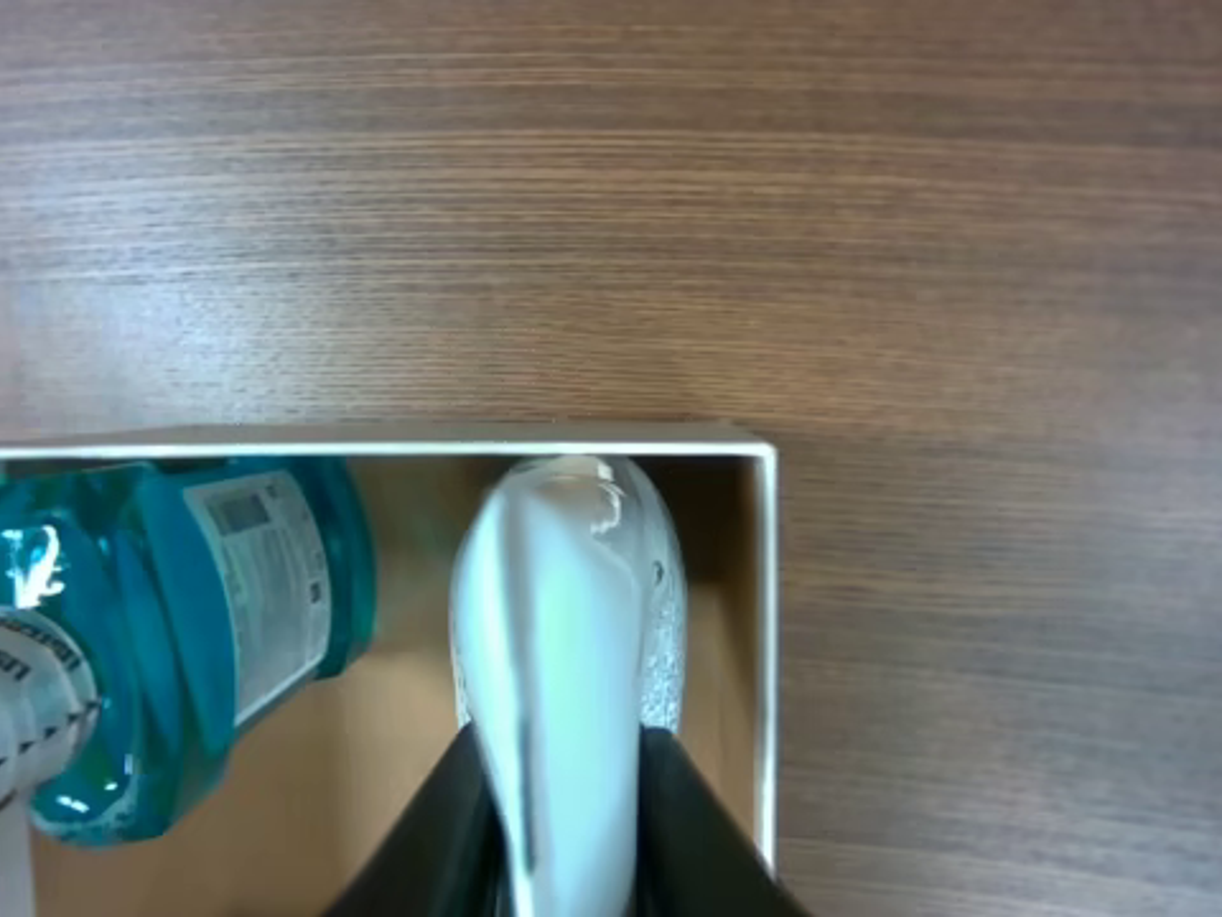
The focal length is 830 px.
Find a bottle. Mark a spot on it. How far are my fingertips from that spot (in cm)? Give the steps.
Where the fingertips would meet: at (581, 759), depth ≈ 9.5 cm
Bottle: at (174, 584), depth ≈ 17.1 cm
Forward = object depth - fingertip depth = 17.1 - 9.5 = 7.6 cm
Right of the fingertips ≈ -8.5 cm
Down from the fingertips ≈ -0.8 cm
Straight-line distance = √(forward² + right² + down²) = √(7.6² + (-8.5)² + (-0.8)²) = 11.4 cm
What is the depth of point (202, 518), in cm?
18.8
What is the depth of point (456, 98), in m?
0.273
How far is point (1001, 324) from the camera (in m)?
0.265
